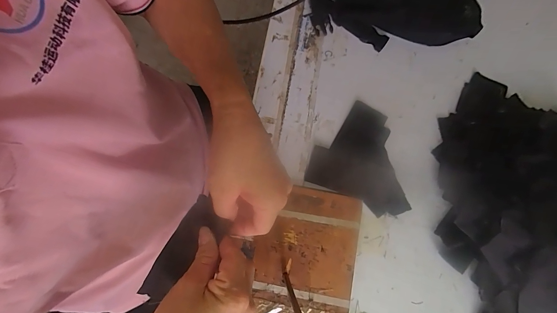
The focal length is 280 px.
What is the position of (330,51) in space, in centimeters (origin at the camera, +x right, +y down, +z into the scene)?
(8.5, -17.1, 45.5)

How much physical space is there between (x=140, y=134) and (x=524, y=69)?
0.557 metres

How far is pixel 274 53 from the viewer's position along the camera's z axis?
454 mm

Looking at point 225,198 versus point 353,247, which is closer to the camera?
point 225,198

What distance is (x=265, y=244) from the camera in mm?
380

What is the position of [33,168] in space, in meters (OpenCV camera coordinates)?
(-0.166, 0.008, 0.187)

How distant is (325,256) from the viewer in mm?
376

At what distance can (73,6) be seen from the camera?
182mm

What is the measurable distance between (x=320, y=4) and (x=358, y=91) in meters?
0.163

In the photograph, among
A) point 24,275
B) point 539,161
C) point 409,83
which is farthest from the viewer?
point 409,83

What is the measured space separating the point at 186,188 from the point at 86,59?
16.9 cm

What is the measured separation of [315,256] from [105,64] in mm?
319

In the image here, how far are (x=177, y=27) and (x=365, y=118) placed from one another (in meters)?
0.293

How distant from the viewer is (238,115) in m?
0.220

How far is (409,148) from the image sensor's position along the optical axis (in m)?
0.418

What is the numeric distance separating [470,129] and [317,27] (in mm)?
284

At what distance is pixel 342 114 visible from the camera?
0.435 meters

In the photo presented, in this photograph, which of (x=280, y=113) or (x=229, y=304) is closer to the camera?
(x=229, y=304)

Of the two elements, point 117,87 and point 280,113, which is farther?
point 280,113

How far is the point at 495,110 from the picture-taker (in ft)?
1.346

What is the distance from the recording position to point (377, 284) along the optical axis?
38.0cm

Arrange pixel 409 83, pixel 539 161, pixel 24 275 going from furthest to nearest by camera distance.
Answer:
pixel 409 83, pixel 539 161, pixel 24 275

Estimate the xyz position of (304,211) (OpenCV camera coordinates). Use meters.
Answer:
(0.037, 0.076, 0.388)
